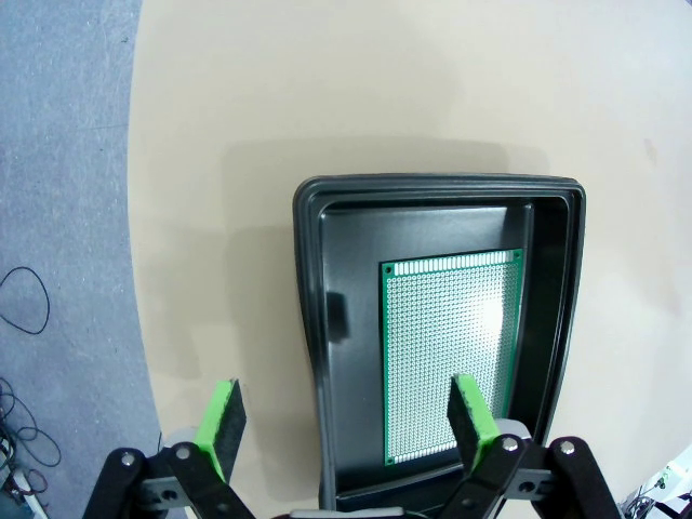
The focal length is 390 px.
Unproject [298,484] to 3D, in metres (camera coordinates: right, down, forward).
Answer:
(-0.026, 0.123, 0.195)

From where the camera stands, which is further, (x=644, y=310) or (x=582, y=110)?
(x=644, y=310)

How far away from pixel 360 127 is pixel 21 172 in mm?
1069

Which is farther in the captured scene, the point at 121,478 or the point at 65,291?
the point at 65,291

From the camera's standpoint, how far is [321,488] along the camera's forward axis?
0.168 meters

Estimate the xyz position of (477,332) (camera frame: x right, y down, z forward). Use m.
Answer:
(0.071, 0.036, 0.201)

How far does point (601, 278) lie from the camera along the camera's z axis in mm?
224

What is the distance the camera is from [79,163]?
80.6 centimetres

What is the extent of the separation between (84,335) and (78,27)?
840 mm

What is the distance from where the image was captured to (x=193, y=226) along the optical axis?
0.500 ft

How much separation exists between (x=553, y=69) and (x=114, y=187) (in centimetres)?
96.4

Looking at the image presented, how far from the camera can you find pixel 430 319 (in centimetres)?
19.0

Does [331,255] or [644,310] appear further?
[644,310]

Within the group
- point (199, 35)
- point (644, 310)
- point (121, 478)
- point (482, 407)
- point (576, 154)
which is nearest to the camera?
point (121, 478)

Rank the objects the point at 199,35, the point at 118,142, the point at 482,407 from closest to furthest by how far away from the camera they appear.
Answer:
the point at 482,407, the point at 199,35, the point at 118,142

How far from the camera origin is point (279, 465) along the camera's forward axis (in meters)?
0.188

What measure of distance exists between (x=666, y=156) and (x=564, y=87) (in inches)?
5.30

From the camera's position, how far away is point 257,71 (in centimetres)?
14.5

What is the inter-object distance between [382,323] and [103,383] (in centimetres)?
110.1

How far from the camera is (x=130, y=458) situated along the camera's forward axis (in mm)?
92

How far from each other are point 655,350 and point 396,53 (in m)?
0.334

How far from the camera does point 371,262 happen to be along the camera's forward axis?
0.174 meters

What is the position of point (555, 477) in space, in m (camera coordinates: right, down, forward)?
(0.057, 0.057, 0.084)
